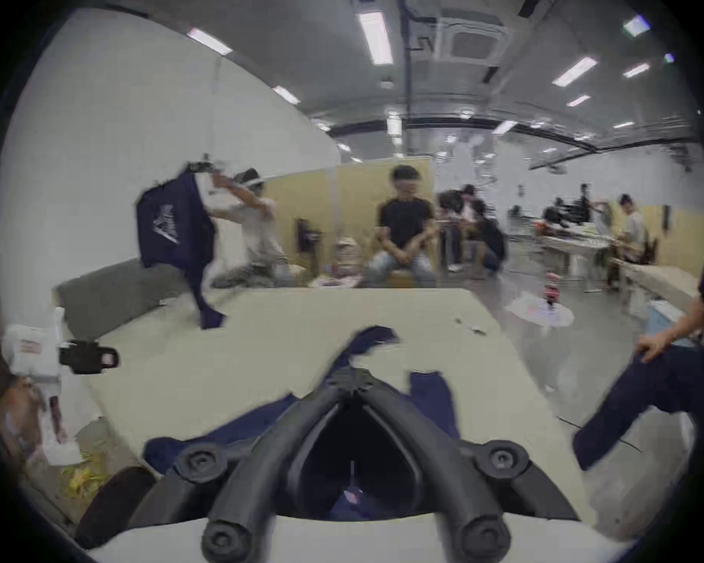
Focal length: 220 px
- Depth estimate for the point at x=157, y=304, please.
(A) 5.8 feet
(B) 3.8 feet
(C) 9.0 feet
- (B)
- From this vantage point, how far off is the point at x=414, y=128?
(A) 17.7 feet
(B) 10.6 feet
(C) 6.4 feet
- (A)
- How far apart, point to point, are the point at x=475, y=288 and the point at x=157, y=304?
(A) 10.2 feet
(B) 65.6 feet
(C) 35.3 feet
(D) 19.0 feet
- (A)
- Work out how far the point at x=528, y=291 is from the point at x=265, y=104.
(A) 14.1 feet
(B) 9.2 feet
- (A)
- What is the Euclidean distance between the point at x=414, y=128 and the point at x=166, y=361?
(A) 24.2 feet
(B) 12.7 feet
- (A)
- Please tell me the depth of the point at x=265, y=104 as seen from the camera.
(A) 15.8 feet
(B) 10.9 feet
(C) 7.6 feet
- (C)
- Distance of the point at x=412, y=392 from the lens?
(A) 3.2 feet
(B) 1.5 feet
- (B)
